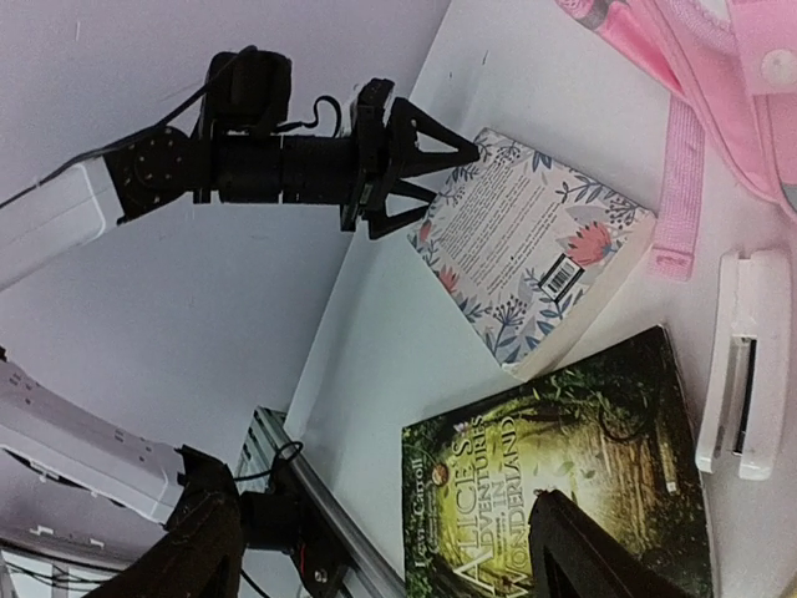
If the robot exchanged the positions of the white stapler and the floral book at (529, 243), would the white stapler appear on the left or right of the floral book?
left

Holding the white stapler still, which way must the gripper be shifted, right or left as the camera sees it, to end up at the white stapler?
right

Under the convention that brightness falls off with distance from the lens in a depth image, which object shows up more brightly, the floral book or the white stapler?
the white stapler

The floral book would fall on which page of a book spread, right or left, if the image is printed as-is?
right

